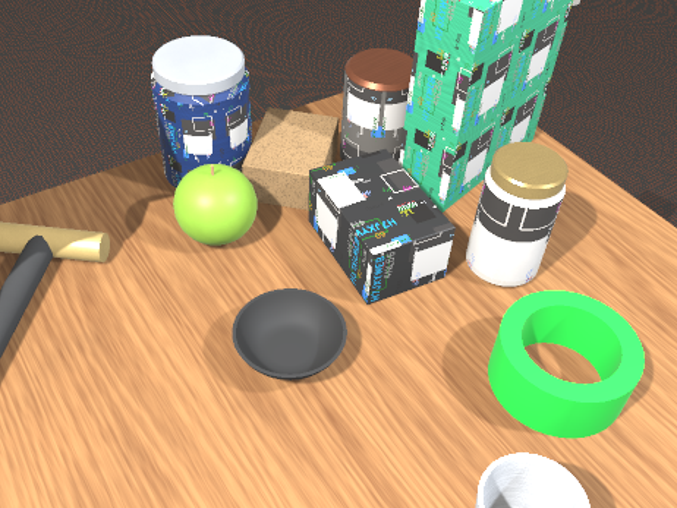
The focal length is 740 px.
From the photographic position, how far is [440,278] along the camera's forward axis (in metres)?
0.672

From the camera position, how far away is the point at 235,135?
2.285 feet

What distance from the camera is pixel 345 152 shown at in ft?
2.522

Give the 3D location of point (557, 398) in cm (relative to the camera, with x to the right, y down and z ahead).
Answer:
(15.7, 10.4, 53.1)

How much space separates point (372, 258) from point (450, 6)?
0.213m

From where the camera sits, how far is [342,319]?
1.964ft

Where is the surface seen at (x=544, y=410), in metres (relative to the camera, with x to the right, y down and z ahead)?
(0.152, 0.115, 0.545)

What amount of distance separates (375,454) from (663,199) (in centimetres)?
182.9

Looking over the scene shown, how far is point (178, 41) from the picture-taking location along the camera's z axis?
0.691 meters

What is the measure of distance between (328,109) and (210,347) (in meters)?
0.362

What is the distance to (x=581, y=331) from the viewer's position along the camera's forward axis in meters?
0.605

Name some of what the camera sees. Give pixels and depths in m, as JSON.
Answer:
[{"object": "can", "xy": [374, 103], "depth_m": 0.706}, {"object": "jar", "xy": [516, 213], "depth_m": 0.604}, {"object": "box", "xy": [289, 155], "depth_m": 0.719}, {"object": "bowl", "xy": [289, 334], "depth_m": 0.614}]

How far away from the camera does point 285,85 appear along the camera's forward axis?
243.4 cm

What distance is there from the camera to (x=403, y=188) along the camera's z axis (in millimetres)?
663
